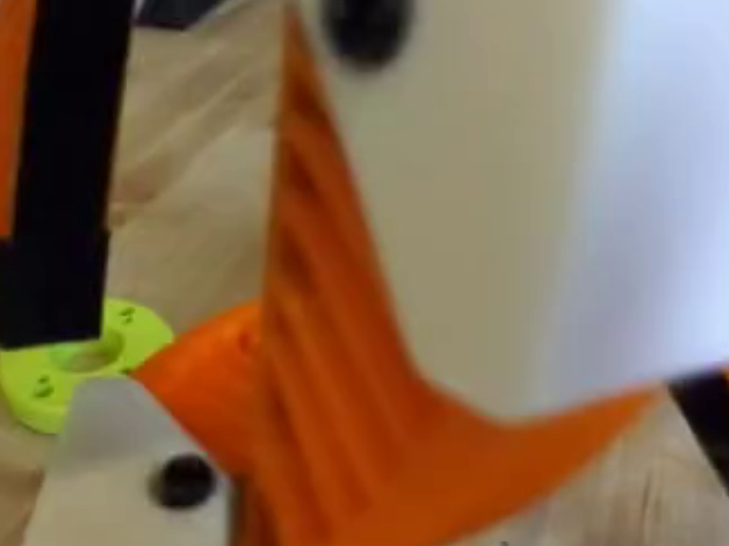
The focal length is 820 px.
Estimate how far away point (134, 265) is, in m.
0.507
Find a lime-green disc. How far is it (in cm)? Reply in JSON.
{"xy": [46, 371], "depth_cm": 40.2}
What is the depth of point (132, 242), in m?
0.528
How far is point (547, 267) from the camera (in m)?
0.061
